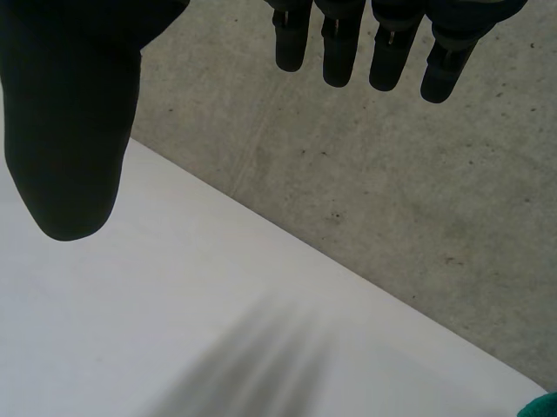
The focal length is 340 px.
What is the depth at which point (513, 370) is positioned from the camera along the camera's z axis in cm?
55.5

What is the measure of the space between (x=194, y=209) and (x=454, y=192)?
428mm

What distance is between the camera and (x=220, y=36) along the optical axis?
0.674 metres

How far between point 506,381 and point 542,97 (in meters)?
0.424

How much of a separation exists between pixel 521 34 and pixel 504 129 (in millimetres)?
138

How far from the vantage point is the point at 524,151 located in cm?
51.6

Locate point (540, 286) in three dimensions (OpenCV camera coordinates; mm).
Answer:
(415, 126, 531)

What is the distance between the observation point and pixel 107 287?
12.43 inches

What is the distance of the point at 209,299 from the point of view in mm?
365

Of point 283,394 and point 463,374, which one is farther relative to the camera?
point 463,374

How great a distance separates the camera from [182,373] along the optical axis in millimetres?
266

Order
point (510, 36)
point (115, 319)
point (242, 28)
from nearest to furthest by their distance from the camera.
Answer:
point (115, 319)
point (510, 36)
point (242, 28)

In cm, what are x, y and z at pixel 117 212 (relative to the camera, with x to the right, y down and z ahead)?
(-20.7, 0.9, 44.7)

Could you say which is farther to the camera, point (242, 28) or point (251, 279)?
point (242, 28)

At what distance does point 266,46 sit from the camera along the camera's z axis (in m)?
0.642

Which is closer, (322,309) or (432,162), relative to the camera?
(322,309)

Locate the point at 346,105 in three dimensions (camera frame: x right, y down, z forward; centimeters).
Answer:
(12.6, -17.7, 60.3)

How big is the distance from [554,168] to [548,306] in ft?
0.707

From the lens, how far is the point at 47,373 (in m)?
0.223

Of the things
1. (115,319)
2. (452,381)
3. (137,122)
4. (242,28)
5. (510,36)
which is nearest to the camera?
(115,319)

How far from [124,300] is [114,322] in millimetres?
30

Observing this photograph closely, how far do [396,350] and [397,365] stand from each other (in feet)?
0.103

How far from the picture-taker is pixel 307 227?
2.168 feet
